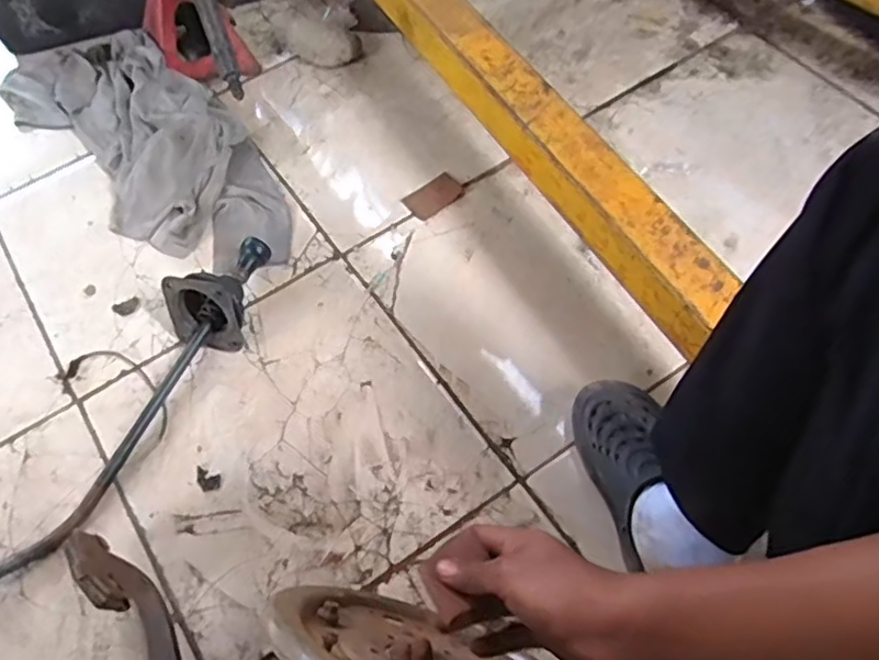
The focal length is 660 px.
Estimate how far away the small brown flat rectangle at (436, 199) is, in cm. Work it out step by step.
Edge pixels: (410, 212), (458, 180)
True size: about 8.7 cm
Size in pixels = sqrt((458 - 410)^2 + (212 - 180)^2) = 58 px
Distance from the camera = focal length * true size / size in pixels = 660 * 8.7 / 58 = 99.0 cm
